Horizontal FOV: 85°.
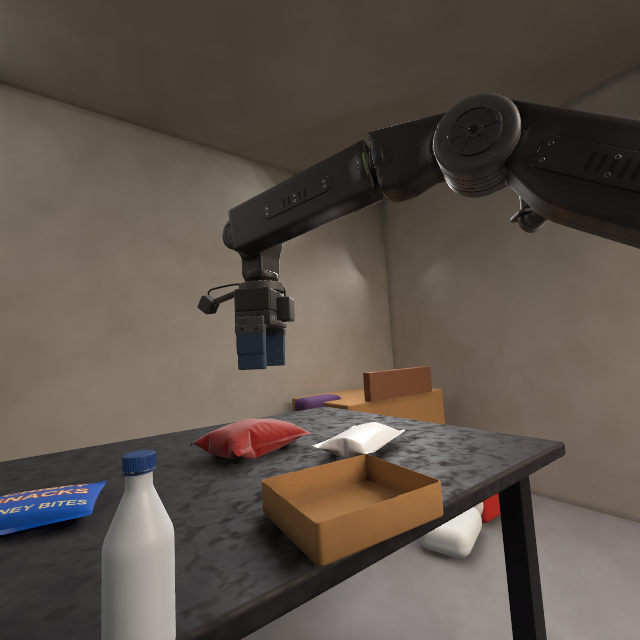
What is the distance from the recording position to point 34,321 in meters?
1.81

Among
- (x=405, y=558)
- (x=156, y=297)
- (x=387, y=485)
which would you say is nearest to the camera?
(x=387, y=485)

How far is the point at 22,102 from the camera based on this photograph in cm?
187.8

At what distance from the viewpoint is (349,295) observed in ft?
10.30

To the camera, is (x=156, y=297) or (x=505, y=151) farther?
(x=156, y=297)

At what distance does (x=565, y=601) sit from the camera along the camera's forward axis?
138.1 centimetres

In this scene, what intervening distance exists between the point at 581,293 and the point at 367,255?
172.3cm

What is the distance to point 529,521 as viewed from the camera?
1013 millimetres

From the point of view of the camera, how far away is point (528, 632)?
979 mm

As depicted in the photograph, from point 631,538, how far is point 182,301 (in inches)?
111.77

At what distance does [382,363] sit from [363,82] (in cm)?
223.5

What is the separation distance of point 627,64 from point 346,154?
2.60 m

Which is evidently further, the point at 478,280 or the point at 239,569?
the point at 478,280

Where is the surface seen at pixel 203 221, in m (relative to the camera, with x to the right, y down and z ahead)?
(-0.809, -0.684, 2.406)

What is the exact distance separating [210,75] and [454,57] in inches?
51.14

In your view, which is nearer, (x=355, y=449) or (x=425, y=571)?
(x=355, y=449)

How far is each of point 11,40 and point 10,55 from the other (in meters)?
0.10

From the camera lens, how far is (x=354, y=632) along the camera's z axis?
1.29m

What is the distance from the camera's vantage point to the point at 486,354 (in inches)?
103.86

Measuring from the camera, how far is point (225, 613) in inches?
16.09

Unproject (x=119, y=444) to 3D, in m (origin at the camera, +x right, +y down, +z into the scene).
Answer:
(-0.750, 0.466, 1.296)

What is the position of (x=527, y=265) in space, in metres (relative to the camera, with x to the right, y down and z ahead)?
(1.446, -0.380, 2.412)

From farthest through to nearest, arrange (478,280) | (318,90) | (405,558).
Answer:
(478,280) → (318,90) → (405,558)
